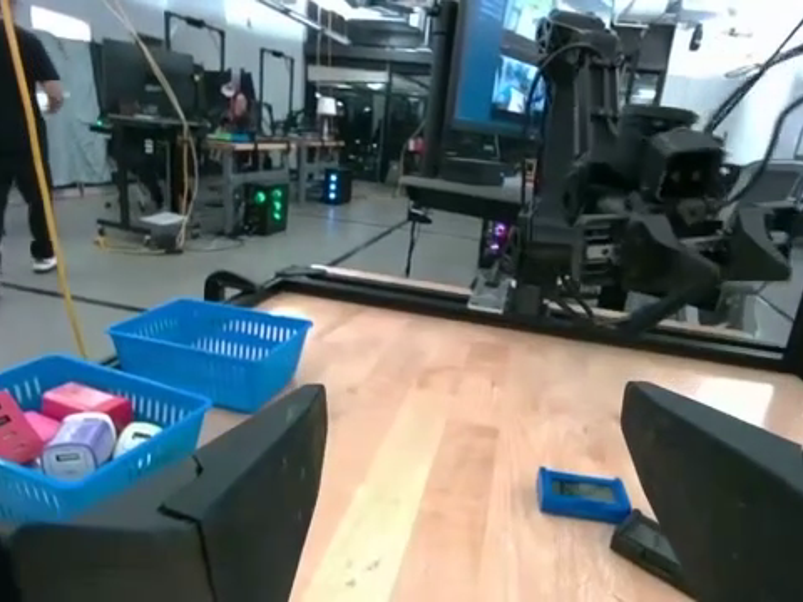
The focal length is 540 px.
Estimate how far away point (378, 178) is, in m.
5.004
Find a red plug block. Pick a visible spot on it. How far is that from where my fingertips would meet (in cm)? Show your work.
Where the fingertips would meet: pixel (473, 401), depth ≈ 11.0 cm
Red plug block: pixel (71, 398), depth ≈ 36.7 cm
Ahead = object depth − fingertip depth = 36.7 − 11.0 = 25.7 cm
Right of the fingertips ≈ -25.1 cm
Down from the fingertips ≈ 4.4 cm
Total distance = √(ahead² + right² + down²) = √(25.7² + (-25.1)² + 4.4²) = 36.2 cm
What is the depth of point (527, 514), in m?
0.380
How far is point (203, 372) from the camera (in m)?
0.455
